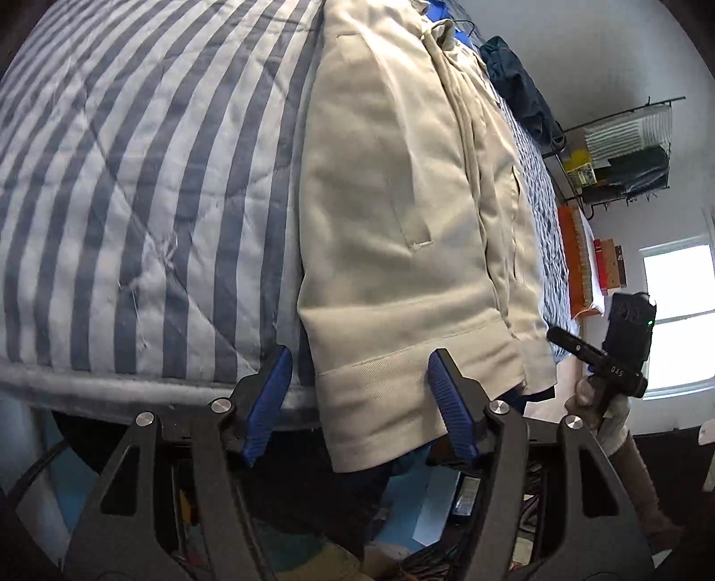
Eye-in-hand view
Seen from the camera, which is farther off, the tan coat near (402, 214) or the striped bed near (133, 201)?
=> The tan coat.
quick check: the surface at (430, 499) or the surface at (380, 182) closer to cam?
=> The surface at (380, 182).
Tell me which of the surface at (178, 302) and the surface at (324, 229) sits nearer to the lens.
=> The surface at (178, 302).
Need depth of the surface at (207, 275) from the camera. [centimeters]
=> 11.1 cm.
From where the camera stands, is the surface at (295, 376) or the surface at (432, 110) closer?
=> The surface at (295, 376).
